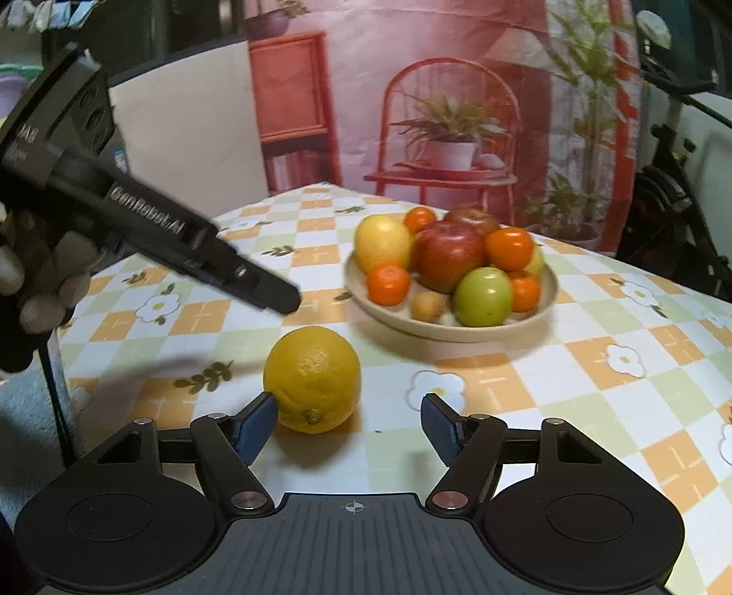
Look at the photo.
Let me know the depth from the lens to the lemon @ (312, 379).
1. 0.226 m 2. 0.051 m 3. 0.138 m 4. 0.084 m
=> 3.
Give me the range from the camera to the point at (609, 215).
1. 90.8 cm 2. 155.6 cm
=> 1.
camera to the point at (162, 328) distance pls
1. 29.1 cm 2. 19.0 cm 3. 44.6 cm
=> 1.
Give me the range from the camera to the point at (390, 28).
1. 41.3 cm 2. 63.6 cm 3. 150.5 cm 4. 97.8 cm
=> 2.
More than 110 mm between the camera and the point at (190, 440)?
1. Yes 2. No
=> 2.
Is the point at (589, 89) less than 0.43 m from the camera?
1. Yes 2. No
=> 2.
